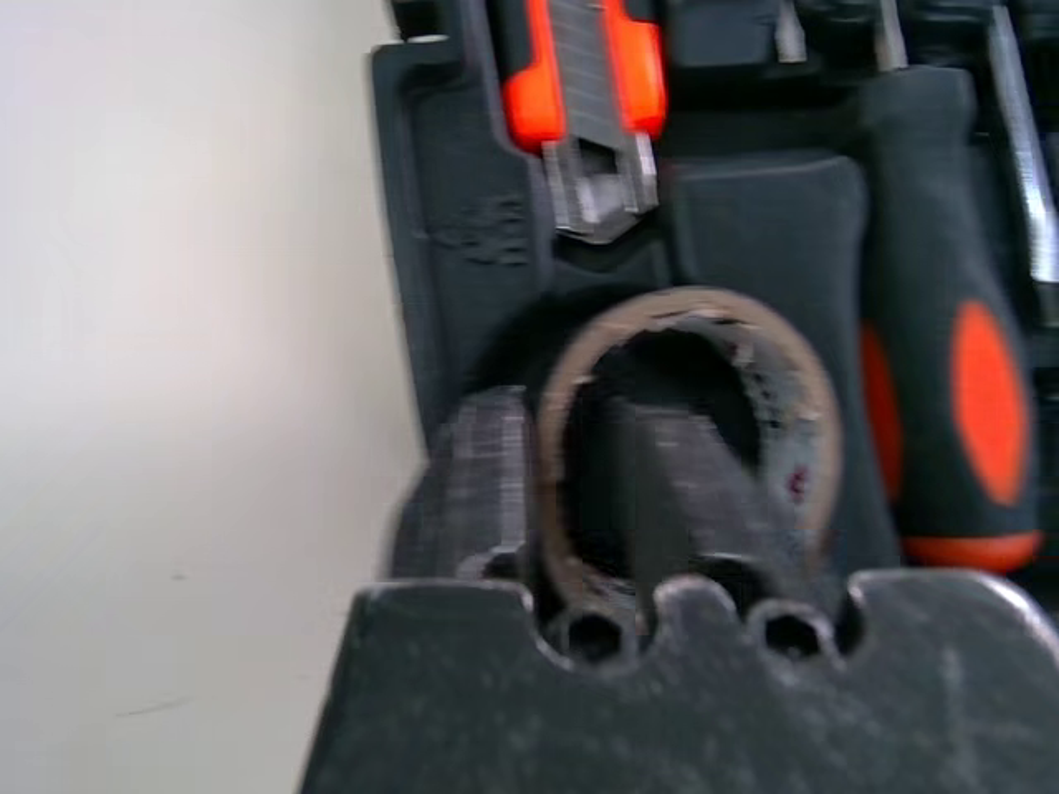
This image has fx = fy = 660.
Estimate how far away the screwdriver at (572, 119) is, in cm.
10.8
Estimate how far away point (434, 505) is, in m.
0.070
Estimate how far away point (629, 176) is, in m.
0.103
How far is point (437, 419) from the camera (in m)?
0.097
